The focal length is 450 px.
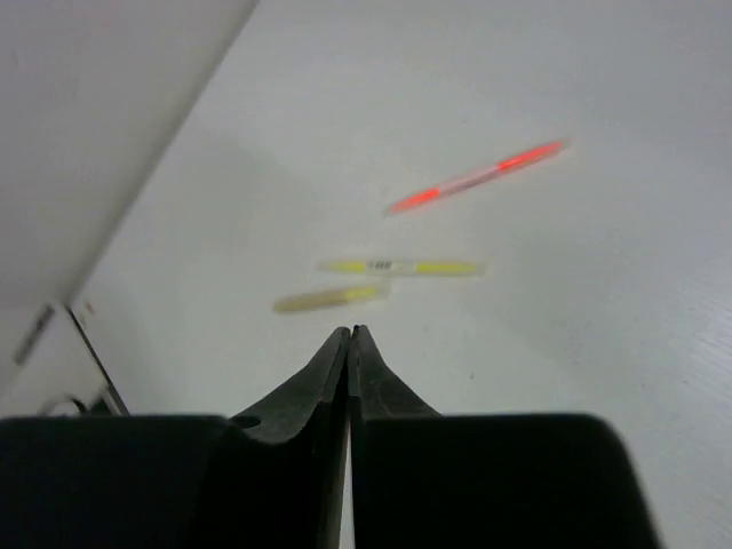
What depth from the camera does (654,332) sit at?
261mm

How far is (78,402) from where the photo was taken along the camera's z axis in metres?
0.51

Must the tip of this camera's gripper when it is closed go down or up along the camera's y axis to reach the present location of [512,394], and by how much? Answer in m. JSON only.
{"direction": "down", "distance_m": 0.055}

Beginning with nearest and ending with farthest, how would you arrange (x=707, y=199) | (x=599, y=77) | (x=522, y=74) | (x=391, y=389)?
(x=391, y=389)
(x=707, y=199)
(x=599, y=77)
(x=522, y=74)

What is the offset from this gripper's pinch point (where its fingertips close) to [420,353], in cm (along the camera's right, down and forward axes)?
(4.3, 3.6, 18.0)

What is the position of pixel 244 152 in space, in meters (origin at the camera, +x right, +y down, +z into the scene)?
(-0.138, -0.140, 0.503)

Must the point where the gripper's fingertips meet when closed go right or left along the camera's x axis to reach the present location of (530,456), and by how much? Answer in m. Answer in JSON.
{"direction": "right", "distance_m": 0.017}

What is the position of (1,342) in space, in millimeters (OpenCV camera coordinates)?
(-501, 88, 610)

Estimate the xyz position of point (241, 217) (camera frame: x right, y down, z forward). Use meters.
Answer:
(-0.132, -0.063, 0.472)

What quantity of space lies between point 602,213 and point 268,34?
455mm

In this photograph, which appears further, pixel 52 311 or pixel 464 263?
pixel 52 311

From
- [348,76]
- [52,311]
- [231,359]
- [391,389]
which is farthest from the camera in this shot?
[52,311]

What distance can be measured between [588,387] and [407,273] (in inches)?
5.85

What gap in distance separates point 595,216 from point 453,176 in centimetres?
11.1

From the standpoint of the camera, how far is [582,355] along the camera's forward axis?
276 mm

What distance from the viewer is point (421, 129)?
1.275ft

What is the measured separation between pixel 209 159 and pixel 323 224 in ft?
0.69

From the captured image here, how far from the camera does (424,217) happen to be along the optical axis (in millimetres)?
361

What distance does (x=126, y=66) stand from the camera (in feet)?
1.81

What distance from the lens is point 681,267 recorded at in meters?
0.26

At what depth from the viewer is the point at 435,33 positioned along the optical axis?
1.363 ft

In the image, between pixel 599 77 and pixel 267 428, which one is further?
pixel 599 77

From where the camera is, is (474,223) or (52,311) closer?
(474,223)

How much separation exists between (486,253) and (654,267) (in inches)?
4.12

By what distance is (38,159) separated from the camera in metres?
0.54

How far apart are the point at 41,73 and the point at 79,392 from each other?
0.36 m

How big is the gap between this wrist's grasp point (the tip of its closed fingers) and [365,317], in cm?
21.3
